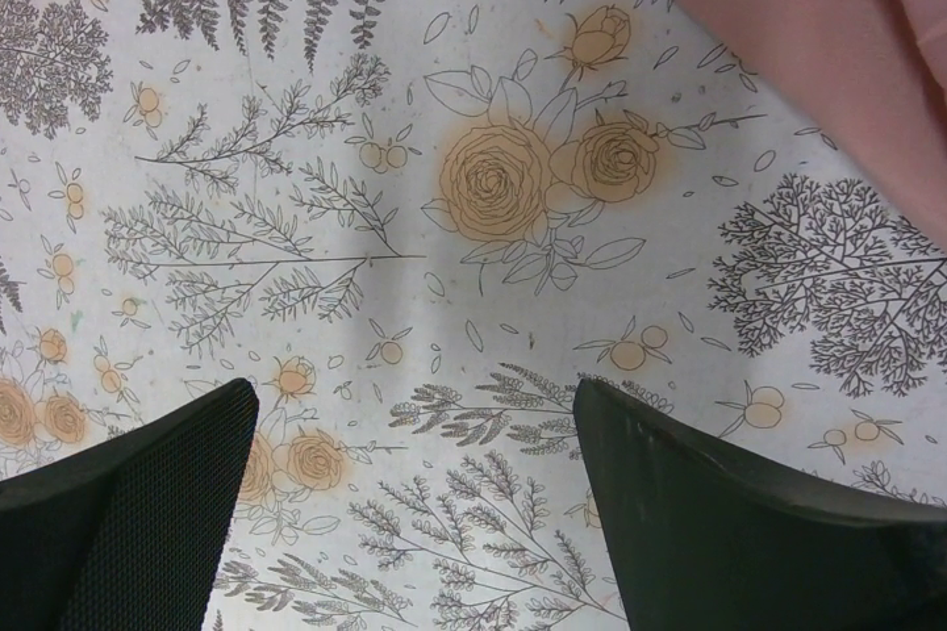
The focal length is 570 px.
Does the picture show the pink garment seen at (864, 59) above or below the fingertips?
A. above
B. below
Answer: A
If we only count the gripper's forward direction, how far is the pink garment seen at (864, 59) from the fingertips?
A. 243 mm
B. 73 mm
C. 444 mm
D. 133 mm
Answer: B
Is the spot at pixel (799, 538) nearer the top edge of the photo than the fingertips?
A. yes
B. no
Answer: B
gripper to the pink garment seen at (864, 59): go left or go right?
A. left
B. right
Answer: B
